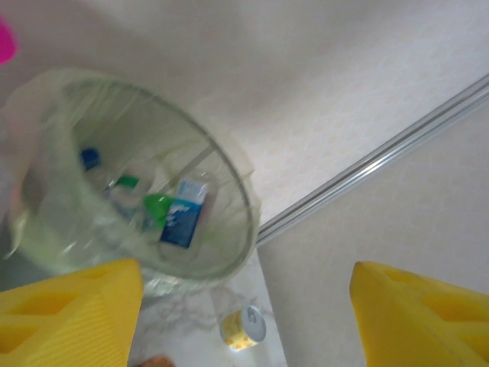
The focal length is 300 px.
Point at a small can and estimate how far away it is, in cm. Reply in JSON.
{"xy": [243, 328], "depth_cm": 58.9}
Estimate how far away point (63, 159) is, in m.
0.222
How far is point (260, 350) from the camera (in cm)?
67.1
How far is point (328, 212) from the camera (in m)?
0.840
